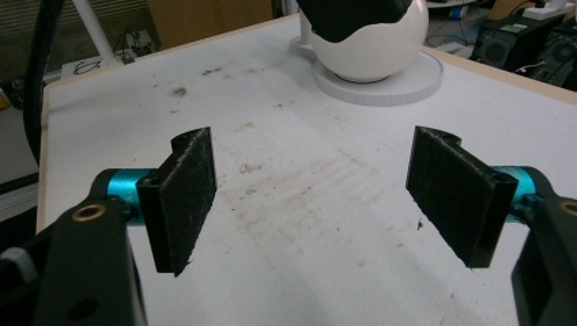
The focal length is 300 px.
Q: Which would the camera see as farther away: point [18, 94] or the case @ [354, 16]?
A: point [18, 94]
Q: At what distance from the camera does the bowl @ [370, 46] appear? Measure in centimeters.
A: approximately 30.7 cm
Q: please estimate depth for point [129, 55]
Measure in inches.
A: approximately 78.7 in
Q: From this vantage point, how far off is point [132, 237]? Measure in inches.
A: approximately 9.2 in
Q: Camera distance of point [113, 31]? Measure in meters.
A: approximately 2.028 m
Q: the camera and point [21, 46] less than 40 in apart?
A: nope
